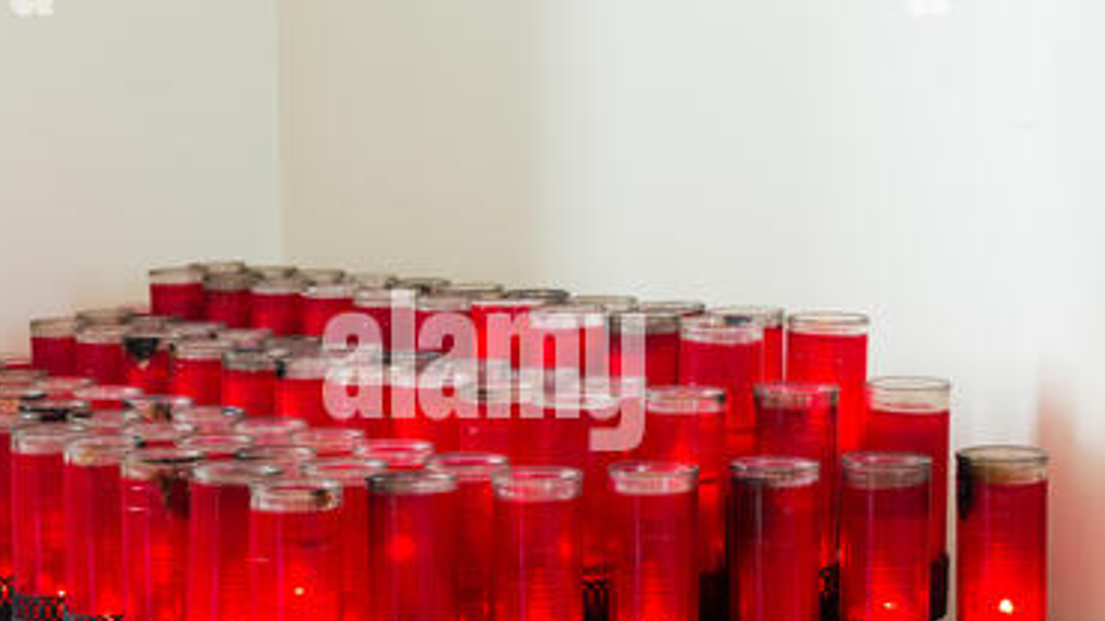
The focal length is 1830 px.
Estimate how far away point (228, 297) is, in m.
2.79
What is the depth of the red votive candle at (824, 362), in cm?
208.6
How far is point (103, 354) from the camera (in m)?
2.62
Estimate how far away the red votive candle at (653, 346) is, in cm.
220.3
